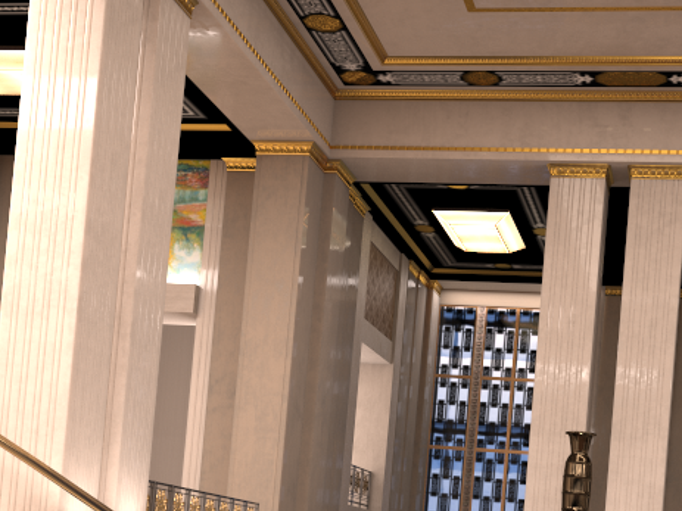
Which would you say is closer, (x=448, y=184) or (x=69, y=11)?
(x=69, y=11)

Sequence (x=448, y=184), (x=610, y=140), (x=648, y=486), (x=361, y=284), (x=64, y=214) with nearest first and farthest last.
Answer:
(x=64, y=214)
(x=648, y=486)
(x=610, y=140)
(x=448, y=184)
(x=361, y=284)

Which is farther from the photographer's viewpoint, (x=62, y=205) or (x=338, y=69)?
(x=338, y=69)

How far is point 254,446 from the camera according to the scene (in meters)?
16.4

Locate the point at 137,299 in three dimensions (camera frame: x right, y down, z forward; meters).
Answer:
(-1.86, 0.42, 12.20)

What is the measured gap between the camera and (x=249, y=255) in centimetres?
1705

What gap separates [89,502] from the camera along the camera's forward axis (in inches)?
390

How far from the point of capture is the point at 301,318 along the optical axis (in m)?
16.9

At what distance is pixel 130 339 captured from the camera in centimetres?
1204

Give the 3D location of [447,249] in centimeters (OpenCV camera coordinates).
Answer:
(180, -10, 2241)

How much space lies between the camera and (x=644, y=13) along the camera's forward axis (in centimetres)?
1486

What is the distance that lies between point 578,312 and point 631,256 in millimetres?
953

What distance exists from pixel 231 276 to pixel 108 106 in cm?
634

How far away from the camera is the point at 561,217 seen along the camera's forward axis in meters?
16.8

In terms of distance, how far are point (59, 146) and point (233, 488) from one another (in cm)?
624

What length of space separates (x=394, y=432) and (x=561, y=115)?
716cm

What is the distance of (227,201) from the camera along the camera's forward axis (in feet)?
59.4

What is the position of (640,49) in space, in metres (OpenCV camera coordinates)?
(3.50, -2.37, 15.77)

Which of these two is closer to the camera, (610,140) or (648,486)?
(648,486)

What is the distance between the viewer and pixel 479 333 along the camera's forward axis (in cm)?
2425

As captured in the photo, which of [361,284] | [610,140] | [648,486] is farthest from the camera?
[361,284]

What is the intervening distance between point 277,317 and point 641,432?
189 inches

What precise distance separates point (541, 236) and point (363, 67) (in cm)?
533
